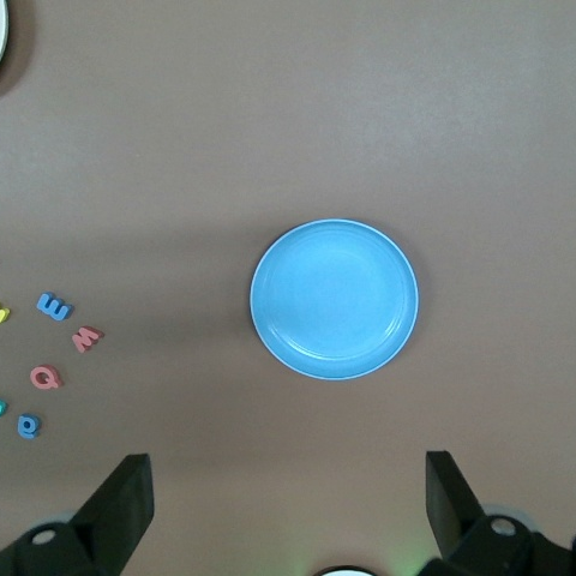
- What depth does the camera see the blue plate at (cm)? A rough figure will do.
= 57
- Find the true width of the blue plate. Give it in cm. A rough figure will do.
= 20
